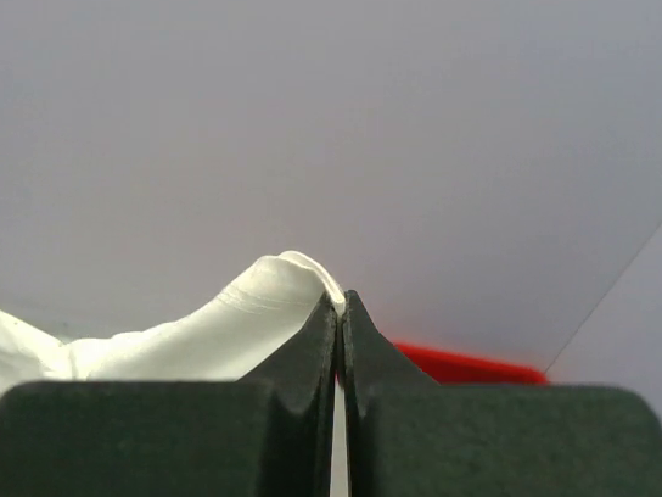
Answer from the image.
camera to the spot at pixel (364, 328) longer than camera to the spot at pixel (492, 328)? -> nope
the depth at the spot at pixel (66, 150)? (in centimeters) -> It's 53.0 centimeters away.
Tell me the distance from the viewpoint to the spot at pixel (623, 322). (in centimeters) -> It's roughly 53.2 centimeters from the lens.
